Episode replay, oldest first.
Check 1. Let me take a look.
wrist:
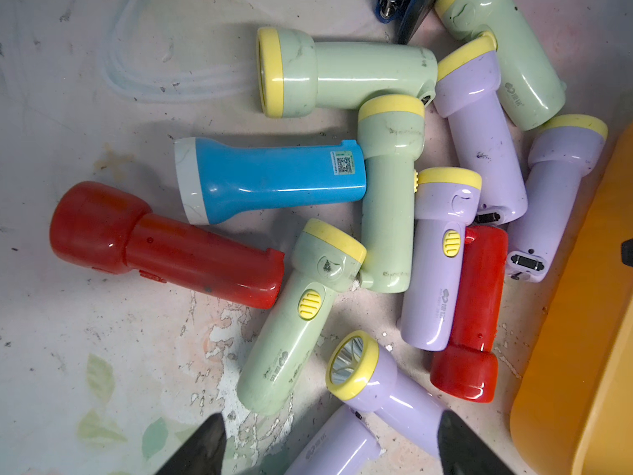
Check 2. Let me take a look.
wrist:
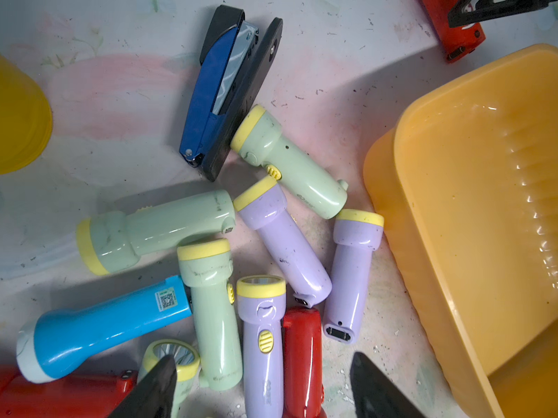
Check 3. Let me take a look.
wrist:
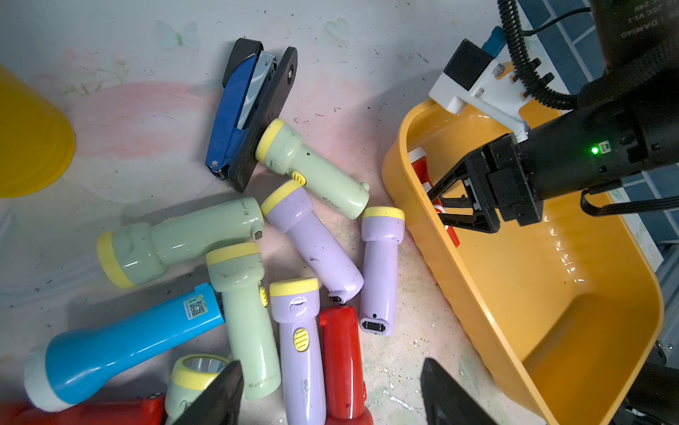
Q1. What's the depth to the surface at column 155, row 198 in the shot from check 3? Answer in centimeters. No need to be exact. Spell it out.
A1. Twenty-three centimetres

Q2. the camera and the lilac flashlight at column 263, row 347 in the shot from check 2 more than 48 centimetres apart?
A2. Nope

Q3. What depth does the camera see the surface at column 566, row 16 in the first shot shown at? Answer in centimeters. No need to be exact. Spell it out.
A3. Twenty-five centimetres

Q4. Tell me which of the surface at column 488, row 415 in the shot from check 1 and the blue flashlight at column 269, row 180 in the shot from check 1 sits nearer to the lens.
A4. The blue flashlight at column 269, row 180 in the shot from check 1

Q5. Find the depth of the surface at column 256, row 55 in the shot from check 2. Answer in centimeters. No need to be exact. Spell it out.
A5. Twenty-two centimetres

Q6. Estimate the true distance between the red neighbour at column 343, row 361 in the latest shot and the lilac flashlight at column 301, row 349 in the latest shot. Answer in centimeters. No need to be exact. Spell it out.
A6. Four centimetres

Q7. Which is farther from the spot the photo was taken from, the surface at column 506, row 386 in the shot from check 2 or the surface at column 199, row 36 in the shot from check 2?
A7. The surface at column 506, row 386 in the shot from check 2

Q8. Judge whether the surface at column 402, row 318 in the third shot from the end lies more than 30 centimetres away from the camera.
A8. Nope

